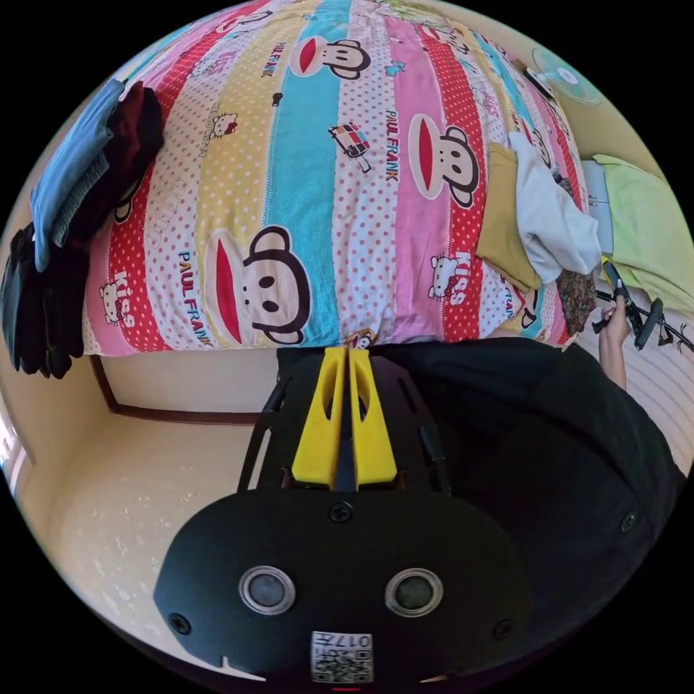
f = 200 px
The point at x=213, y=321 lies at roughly 324 millimetres from the camera.
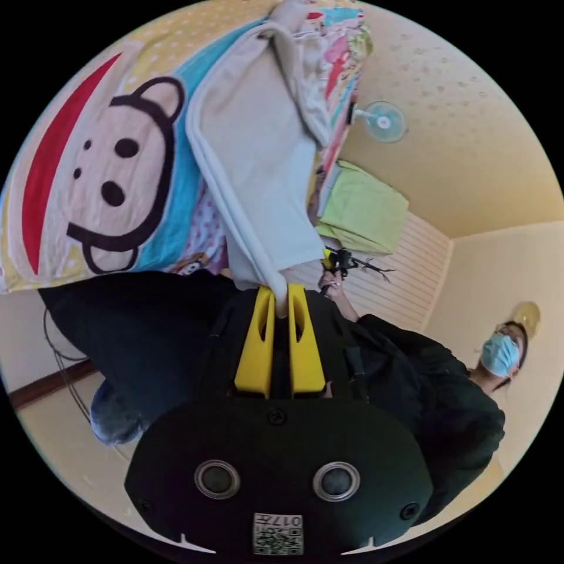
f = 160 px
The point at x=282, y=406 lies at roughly 49 millimetres from the camera.
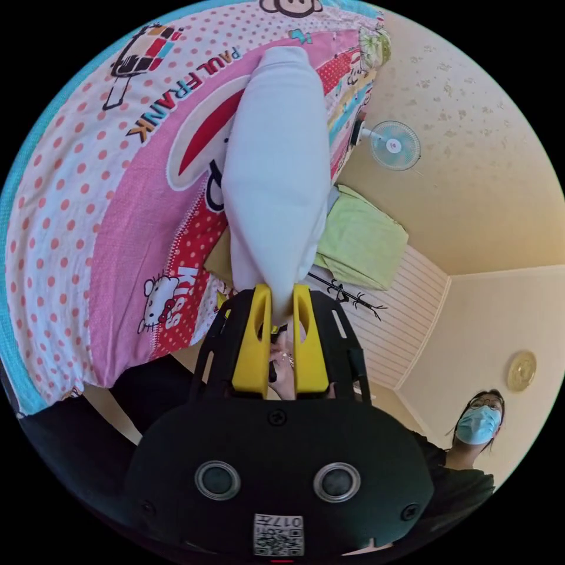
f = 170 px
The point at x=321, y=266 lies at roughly 2107 millimetres from the camera.
